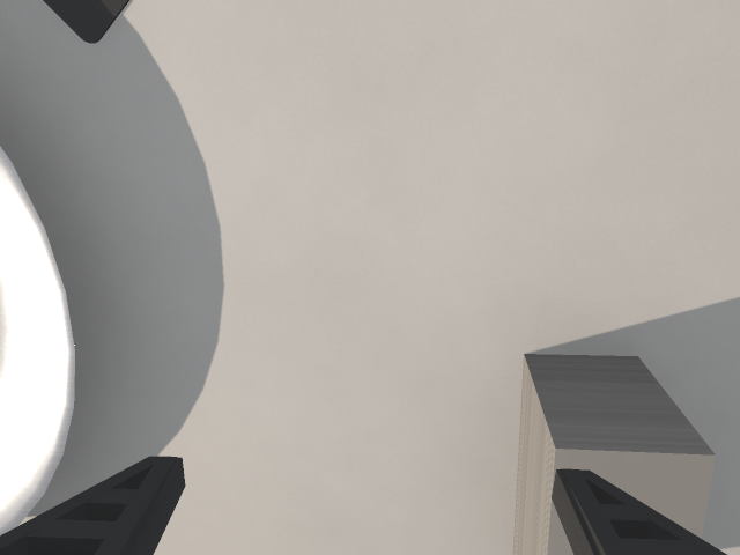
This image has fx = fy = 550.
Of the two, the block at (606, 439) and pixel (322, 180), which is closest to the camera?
block at (606, 439)
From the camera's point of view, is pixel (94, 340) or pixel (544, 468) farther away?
pixel (94, 340)
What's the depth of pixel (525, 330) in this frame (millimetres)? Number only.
146
